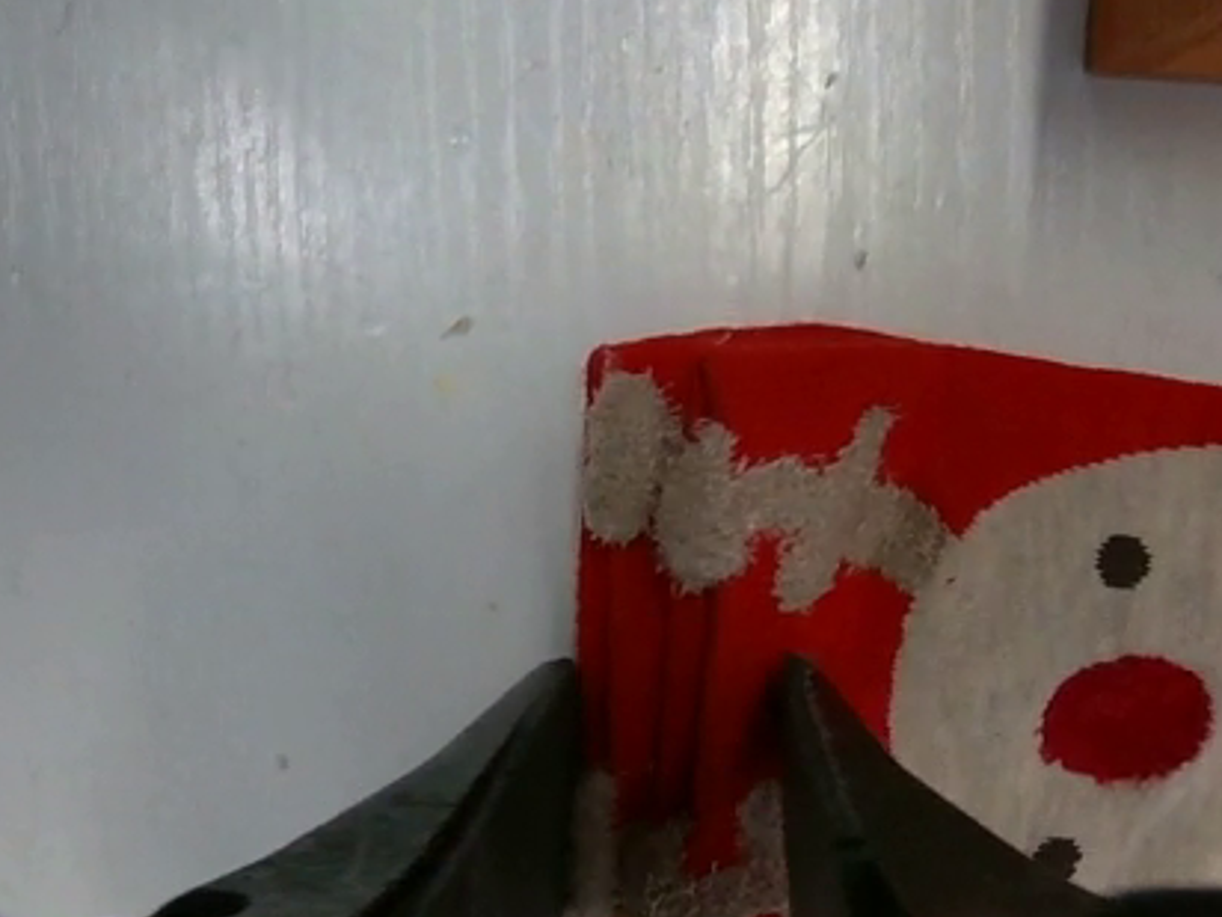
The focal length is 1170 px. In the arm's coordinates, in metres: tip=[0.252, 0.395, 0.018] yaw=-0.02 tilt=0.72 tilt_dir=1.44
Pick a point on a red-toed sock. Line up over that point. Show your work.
Red-toed sock: pixel (1199, 633)
Spot straight below the gripper: (676, 690)
Offset right in the picture ≈ 0.063 m
Offset up in the picture ≈ 0.009 m
Picture right, in the arm's axes = (cos(yaw), sin(yaw)) = (cos(-0.02), sin(-0.02)) = (1.000, -0.020)
Picture up, in the arm's axes = (-sin(yaw), cos(yaw)) = (0.020, 1.000)
Move = offset right × picture right + offset up × picture up = 0.063 × (1.000, -0.020) + 0.009 × (0.020, 1.000) = (0.063, 0.008) m
New position = tip + move = (0.252, 0.395) + (0.063, 0.008) = (0.315, 0.403) m
Length of the move = √(0.063² + 0.008²) = 0.064 m
Lined up before the move (within 0.02 m)? 0.064 ≥ 0.02, so no
